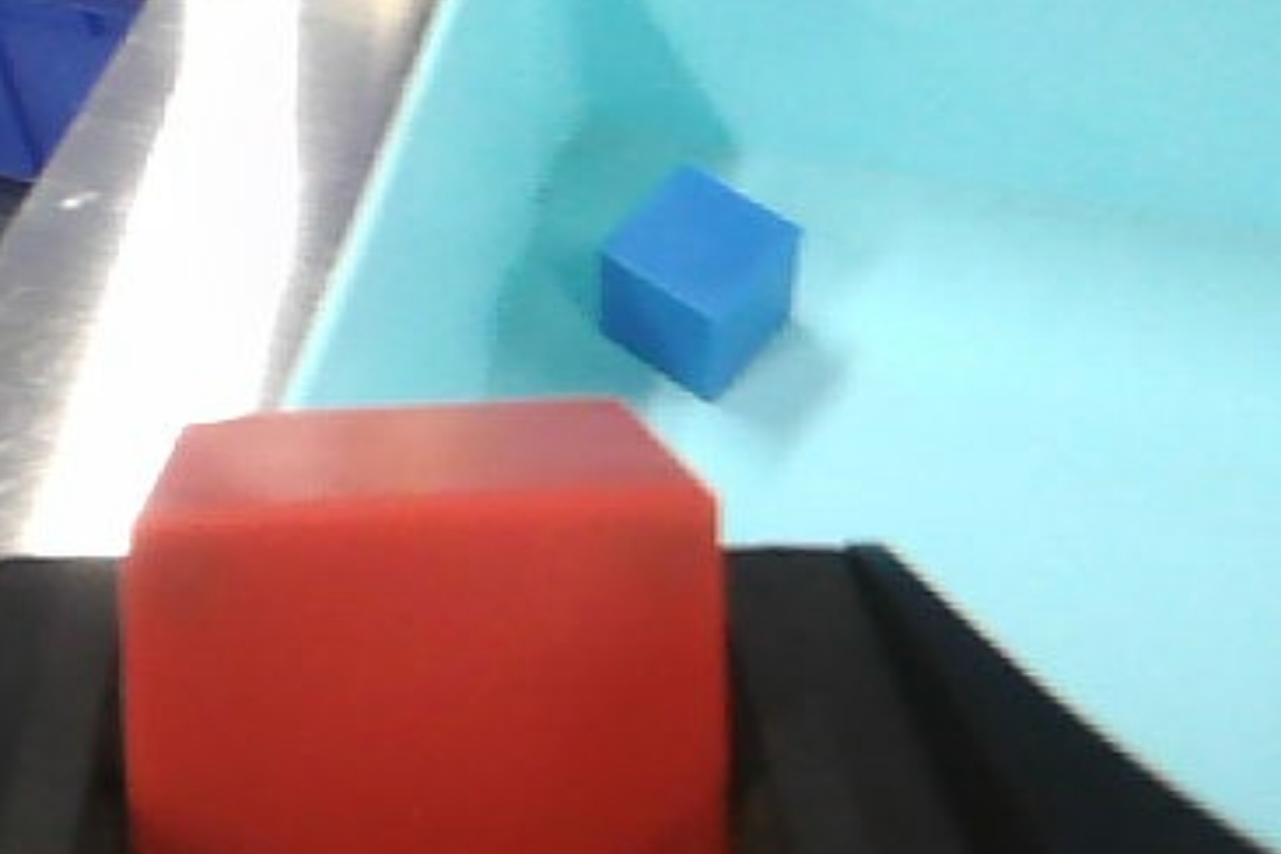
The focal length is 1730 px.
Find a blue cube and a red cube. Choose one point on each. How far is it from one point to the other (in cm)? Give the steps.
Blue cube: at (701, 278), depth: about 39.1 cm
Red cube: at (435, 782), depth: about 9.7 cm
Gap in the image plane: about 6.6 cm
Depth gap = 39.1 - 9.7 = 29.4 cm
Distance = sqrt(gap in the image plane^2 + depth gap^2) = sqrt(6.6^2 + 29.4^2) = 30.1 cm
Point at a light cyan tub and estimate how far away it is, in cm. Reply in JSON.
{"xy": [449, 78], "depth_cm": 37.1}
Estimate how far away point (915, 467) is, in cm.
39.3
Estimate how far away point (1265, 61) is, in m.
0.391
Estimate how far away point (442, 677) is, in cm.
9.6
